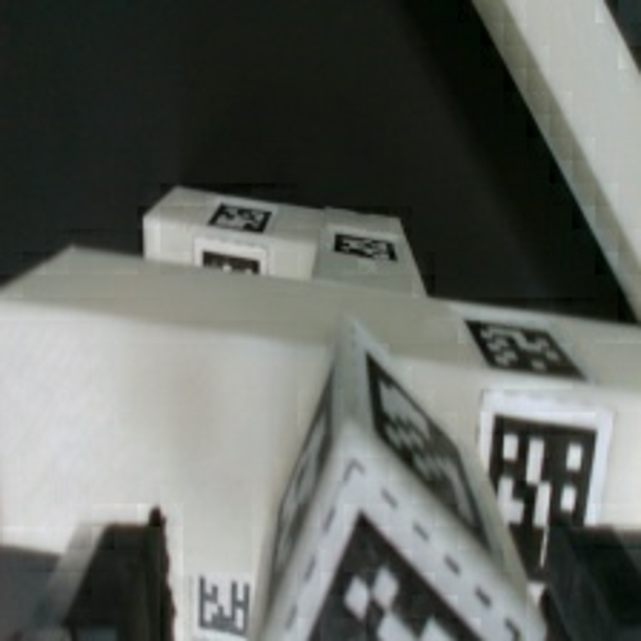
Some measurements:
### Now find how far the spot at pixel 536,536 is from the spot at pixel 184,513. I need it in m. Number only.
0.075

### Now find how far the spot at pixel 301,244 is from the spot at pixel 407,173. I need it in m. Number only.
0.046

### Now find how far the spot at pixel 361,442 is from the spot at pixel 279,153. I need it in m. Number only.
0.129

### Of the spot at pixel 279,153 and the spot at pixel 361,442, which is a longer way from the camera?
spot at pixel 279,153

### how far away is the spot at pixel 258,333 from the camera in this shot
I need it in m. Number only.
0.094

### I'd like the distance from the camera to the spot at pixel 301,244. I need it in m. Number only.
0.164

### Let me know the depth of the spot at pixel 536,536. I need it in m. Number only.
0.096

